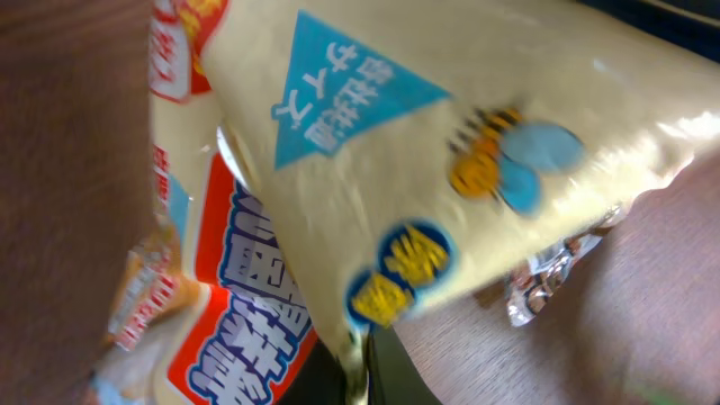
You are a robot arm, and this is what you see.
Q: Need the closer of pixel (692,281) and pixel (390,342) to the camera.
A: Pixel (390,342).
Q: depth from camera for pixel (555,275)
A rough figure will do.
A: 25cm.
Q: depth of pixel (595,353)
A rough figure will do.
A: 28cm.
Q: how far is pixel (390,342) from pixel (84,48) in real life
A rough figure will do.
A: 20cm.
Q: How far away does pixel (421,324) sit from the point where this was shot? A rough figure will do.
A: 23cm.
